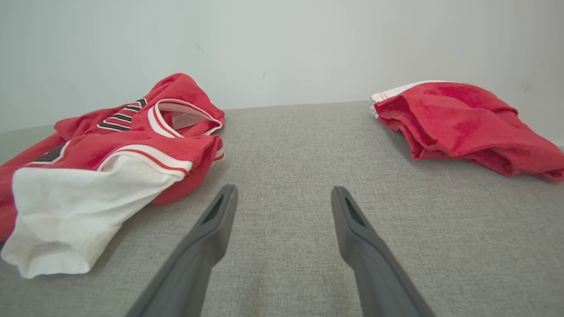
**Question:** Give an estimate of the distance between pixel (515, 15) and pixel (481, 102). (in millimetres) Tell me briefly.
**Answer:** Roughly 505 mm.

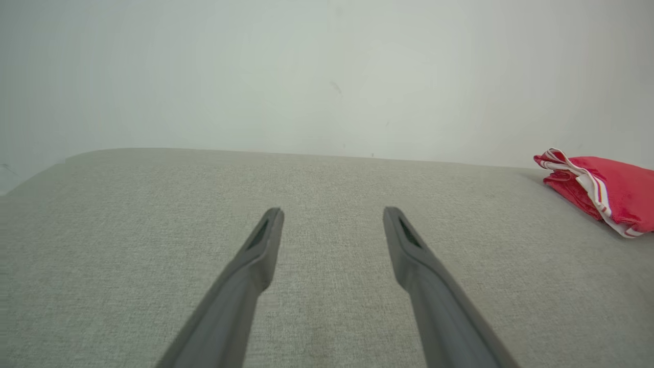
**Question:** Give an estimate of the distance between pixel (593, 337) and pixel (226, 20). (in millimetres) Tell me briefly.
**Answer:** Roughly 714 mm.

